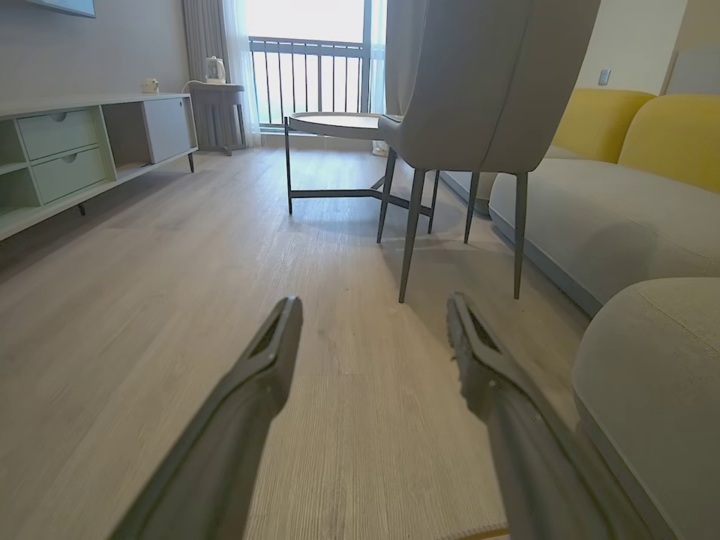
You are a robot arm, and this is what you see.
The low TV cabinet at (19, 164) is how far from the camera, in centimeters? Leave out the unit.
117.9
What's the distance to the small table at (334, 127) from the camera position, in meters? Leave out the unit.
1.400
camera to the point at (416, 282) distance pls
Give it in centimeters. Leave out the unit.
121.7
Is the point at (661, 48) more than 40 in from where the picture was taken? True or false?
True
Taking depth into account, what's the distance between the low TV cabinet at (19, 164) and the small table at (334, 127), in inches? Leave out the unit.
40.6
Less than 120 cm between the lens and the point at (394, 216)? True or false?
False
